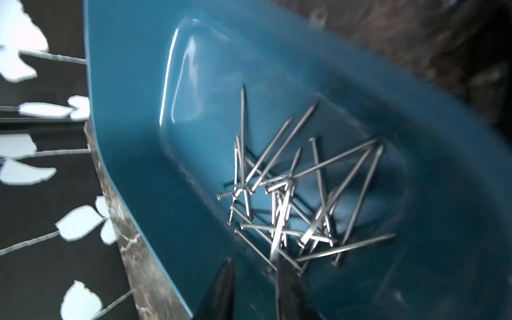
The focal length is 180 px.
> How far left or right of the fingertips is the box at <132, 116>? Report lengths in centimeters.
Left by 12.7 cm.
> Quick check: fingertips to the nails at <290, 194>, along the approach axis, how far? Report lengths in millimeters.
46 mm.
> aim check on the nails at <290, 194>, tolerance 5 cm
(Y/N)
Y.
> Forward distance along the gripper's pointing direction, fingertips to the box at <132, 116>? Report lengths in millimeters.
123 mm.
